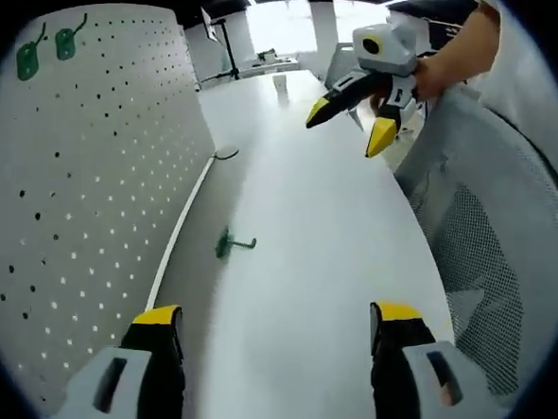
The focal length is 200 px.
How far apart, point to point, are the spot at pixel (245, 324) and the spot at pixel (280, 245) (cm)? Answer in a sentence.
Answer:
The 3D distance between the spot at pixel (245, 324) and the spot at pixel (280, 245) comes to 10.5 cm.
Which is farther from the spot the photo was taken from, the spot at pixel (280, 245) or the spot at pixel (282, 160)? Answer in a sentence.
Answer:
Out of the spot at pixel (280, 245) and the spot at pixel (282, 160), the one further from the camera is the spot at pixel (282, 160).
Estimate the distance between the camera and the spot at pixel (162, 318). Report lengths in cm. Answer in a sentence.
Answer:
From the lens, the spot at pixel (162, 318) is about 7.8 cm away.
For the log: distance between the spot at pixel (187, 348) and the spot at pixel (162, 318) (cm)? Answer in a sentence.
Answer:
The 3D distance between the spot at pixel (187, 348) and the spot at pixel (162, 318) comes to 13.0 cm.
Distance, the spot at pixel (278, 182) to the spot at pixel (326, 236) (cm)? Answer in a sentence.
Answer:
In the real scene, the spot at pixel (278, 182) and the spot at pixel (326, 236) are separated by 13.5 cm, point to point.
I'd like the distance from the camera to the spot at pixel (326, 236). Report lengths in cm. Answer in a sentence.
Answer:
Measured from the camera, the spot at pixel (326, 236) is 24.1 cm away.
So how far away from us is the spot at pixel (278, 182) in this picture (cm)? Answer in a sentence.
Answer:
Relative to the camera, the spot at pixel (278, 182) sits at a depth of 33.2 cm.
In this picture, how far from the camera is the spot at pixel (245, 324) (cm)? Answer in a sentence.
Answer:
The spot at pixel (245, 324) appears at a camera distance of 17.8 cm.
